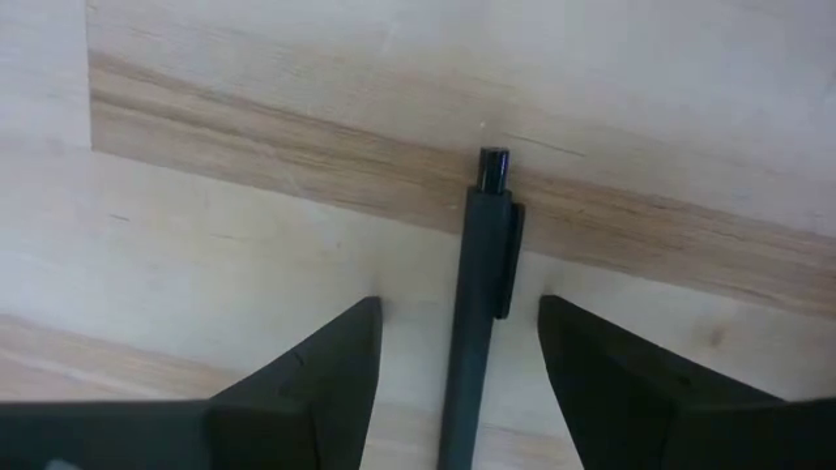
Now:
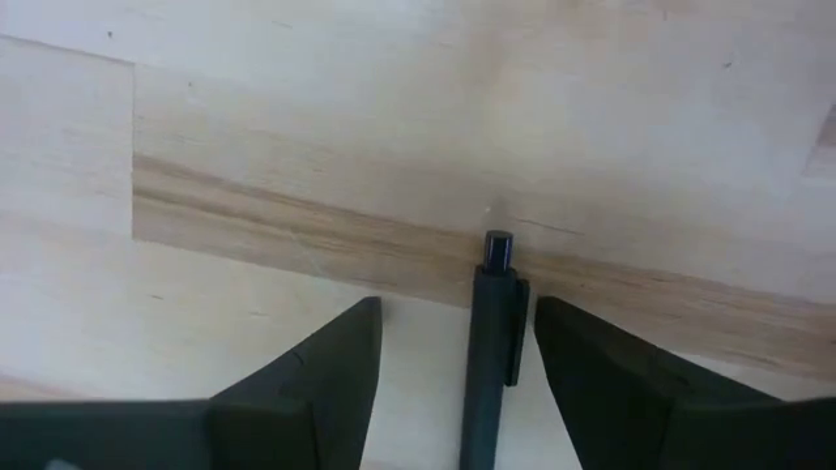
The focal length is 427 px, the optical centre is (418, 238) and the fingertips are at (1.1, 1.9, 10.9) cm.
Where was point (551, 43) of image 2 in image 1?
out of view
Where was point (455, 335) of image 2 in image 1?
[444, 265]
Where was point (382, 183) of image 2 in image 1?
[368, 93]
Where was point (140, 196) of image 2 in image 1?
[97, 101]
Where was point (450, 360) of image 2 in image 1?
[437, 293]
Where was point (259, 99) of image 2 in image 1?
out of view
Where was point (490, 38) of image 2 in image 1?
out of view
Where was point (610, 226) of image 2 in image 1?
[615, 146]
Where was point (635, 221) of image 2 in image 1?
[642, 140]
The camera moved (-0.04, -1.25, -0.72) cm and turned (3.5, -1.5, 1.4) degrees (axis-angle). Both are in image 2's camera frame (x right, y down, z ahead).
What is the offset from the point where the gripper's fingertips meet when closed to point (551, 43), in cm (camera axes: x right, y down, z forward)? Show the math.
Same point in image 1: out of view, so can't triangulate
Depth ≈ 9.0 cm
Right of the camera = (x − centre x) × depth ÷ focal length = (551 − 418) × 9.0 ÷ 427 = 2.8 cm
Down from the camera = (y − centre y) × depth ÷ focal length = (43 − 238) × 9.0 ÷ 427 = -4.1 cm
Offset = (right, down, depth) − fingertips = (2.8, -4.1, 9.0) − (1.1, 1.9, 10.9) = (1.7, -6.0, -1.9) cm
Would closing now pinch that exact spot? no
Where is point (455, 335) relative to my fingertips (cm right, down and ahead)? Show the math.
Same point in image 1: (444, 265)
Lens distortion: small
Corrected for the turn = (444, 265) rotated by (-3.5, 1.5, -1.4) degrees = (456, 291)
Parallax in y = 291 − 335 = -44 px
Pixels from centre = 291 − 238 = 53 px
Depth = (focal length × move down − pixels from centre × move ahead) ÷ parallax = (427 × (-1.25) − 53 × (-0.72)) ÷ (-44) = (-533.75 − (-38.16)) ÷ (-44) = -495.59 ÷ (-44) = 11.3 cm
Right of the camera = (x − centre x) × depth ÷ focal length = (455 − 418) × 11.3 ÷ 427 = 1.0 cm
Down from the camera = (y − centre y) × depth ÷ focal length = (335 − 238) × 11.3 ÷ 427 = 2.6 cm
Offset = (right, down, depth) − fingertips = (1.0, 2.6, 11.3) − (1.1, 1.9, 10.9) = (-0.1, 0.7, 0.4) cm
Would closing now pinch that exact spot? yes
